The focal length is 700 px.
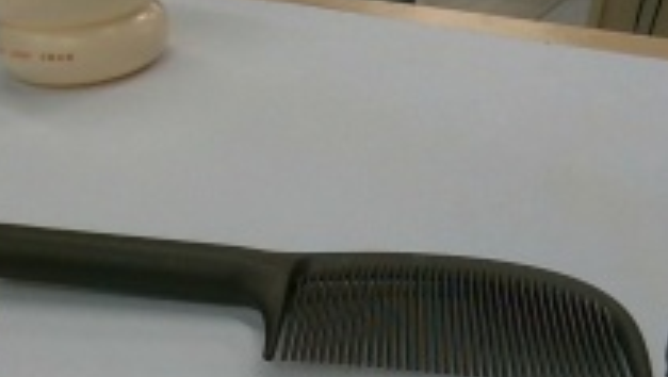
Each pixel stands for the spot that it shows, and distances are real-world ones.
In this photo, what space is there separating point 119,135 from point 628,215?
0.732 ft

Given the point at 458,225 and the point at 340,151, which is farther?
the point at 340,151

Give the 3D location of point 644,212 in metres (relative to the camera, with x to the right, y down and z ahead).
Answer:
(0.113, 0.009, 0.264)

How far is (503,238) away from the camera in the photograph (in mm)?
252

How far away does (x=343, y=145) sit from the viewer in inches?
12.49

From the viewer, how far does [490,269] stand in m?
0.222

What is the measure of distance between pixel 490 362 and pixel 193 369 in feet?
0.277

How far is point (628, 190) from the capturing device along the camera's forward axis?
0.279 metres

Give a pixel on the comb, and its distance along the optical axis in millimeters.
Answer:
(321,298), 209 millimeters

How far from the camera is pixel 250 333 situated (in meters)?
0.209

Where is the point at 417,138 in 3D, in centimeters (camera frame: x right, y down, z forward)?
(3.7, -2.2, 32.2)

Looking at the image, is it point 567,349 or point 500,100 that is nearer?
point 567,349

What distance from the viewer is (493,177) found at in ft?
0.950

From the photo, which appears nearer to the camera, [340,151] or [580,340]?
[580,340]

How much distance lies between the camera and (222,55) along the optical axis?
0.424m

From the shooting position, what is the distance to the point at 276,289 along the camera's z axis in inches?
8.27

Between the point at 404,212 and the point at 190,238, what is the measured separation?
81 millimetres

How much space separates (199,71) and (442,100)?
0.139 meters
